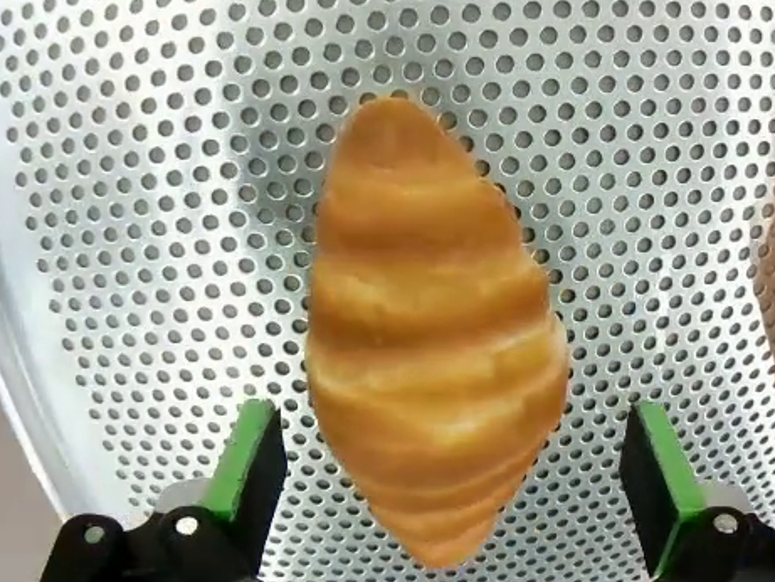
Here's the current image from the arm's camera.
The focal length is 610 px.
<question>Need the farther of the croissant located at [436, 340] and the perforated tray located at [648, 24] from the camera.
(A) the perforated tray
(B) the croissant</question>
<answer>(A) the perforated tray</answer>
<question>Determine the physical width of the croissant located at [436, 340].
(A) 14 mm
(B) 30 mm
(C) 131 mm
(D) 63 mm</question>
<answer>(D) 63 mm</answer>
